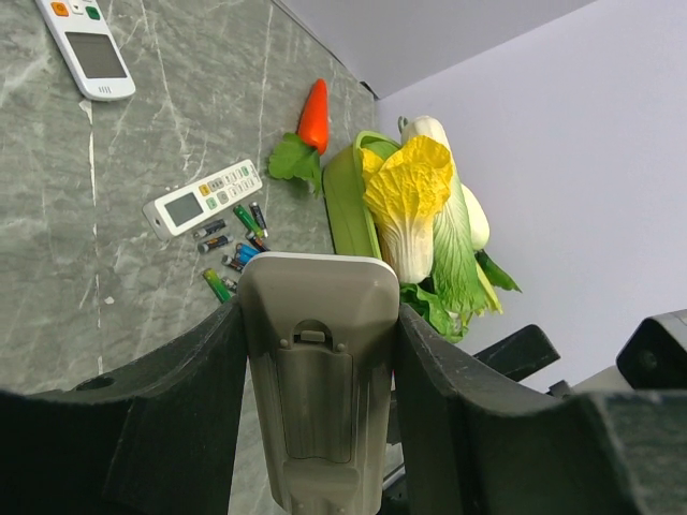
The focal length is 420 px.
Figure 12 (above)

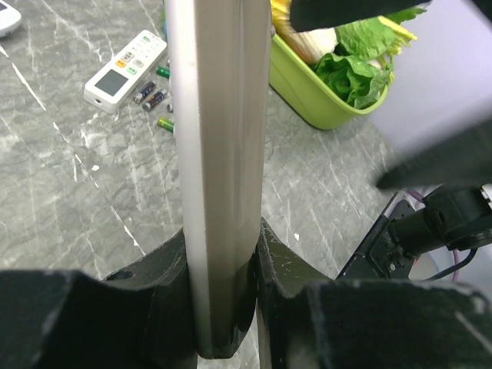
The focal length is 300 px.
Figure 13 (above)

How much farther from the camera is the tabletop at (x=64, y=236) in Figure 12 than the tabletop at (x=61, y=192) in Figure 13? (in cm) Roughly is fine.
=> 4
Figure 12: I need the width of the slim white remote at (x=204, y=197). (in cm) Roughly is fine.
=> 3
